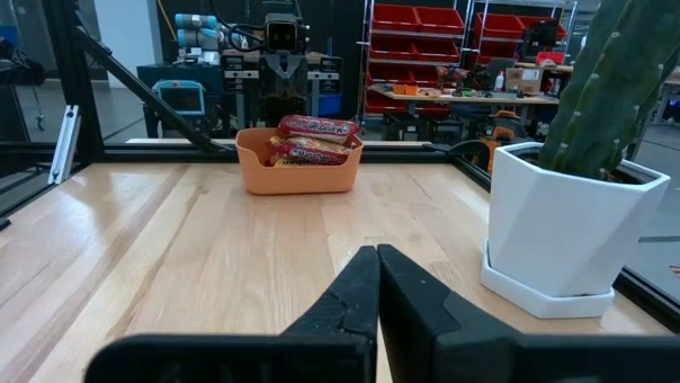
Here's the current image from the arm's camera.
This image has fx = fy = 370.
Tell me if the point at (x=133, y=81) is beyond 160 cm from the camera. Write 1 for yes and 0 for no.
0
Next, the distance between the orange bin at (x=297, y=177) and the point at (x=234, y=304). Report lengths in centimetres. Tell me briefly.
~26.8 cm
Camera-to-orange bin at (x=297, y=177) range, in centimetres? Tell me briefly.
Roughly 57.3 cm.
Camera distance of the point at (x=66, y=332), in centimetres? Tell me briefly.
I'd estimate 29.9 cm.
What's the camera's distance to the point at (x=140, y=213), in centimetres? Tell me briefly.
That's 50.7 cm.
Is the camera closer to the point at (x=234, y=304) than to the point at (x=466, y=96)? Write 1 for yes and 0 for no.
1
i need the depth for the point at (x=567, y=310)
Report lengths in centimetres. Tell me briefly.
33.8 cm, roughly.
